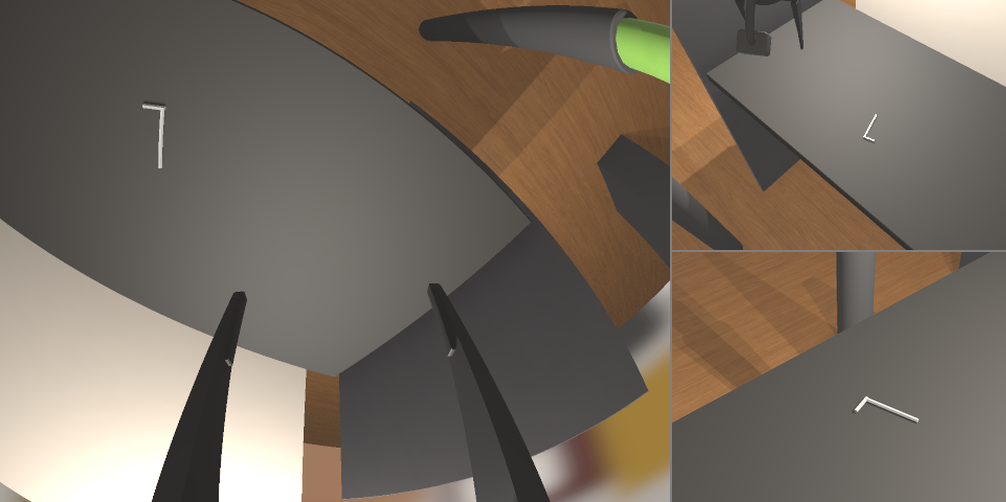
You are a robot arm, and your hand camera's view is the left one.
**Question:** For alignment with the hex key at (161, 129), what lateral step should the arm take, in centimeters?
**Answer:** left by 19.2 centimeters

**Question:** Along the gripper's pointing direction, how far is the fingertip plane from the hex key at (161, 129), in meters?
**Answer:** 0.213 meters

